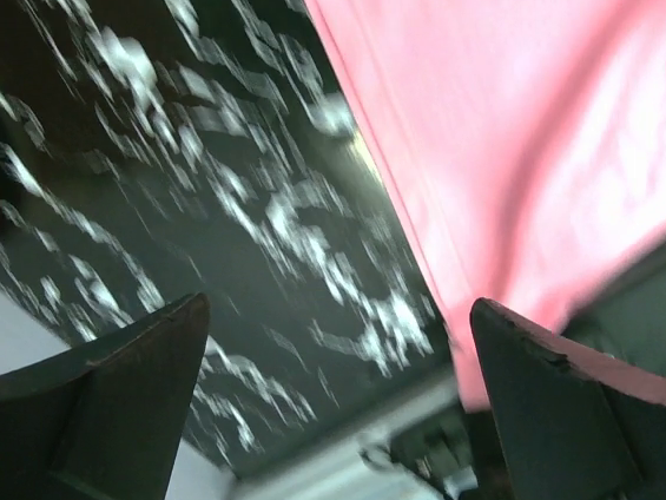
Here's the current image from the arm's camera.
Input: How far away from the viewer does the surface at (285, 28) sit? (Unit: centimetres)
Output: Around 27.3cm.
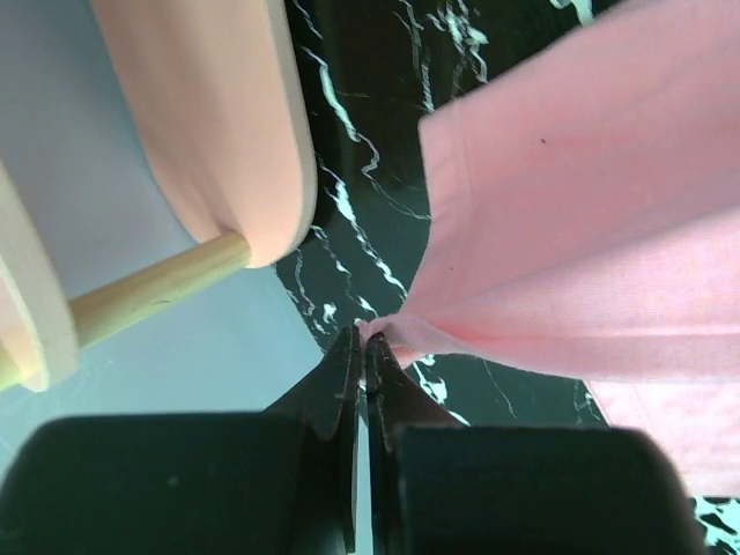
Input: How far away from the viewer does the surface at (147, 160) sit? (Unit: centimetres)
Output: Around 38.0cm.
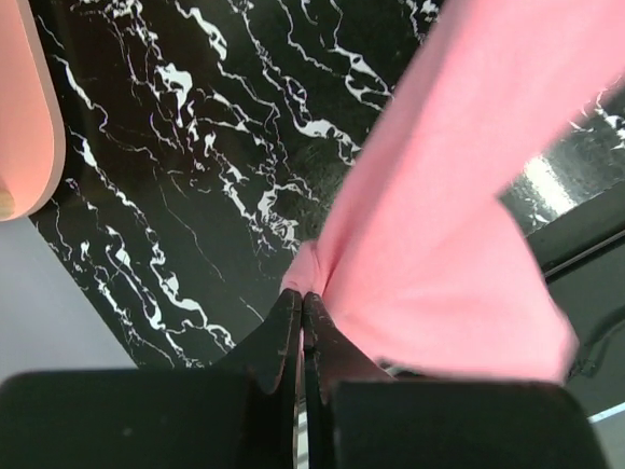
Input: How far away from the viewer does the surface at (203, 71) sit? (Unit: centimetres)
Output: Around 38.1cm.
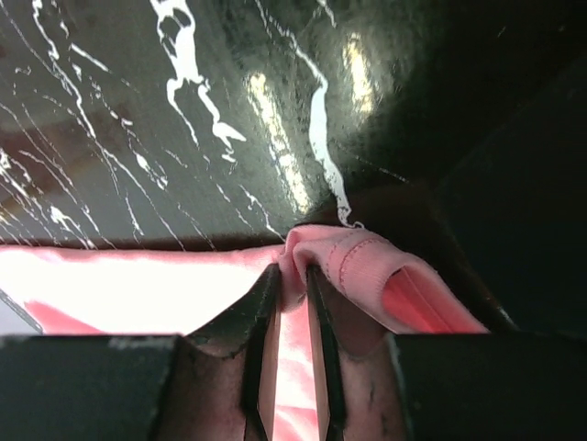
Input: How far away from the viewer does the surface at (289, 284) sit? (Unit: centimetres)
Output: Around 14.6cm.
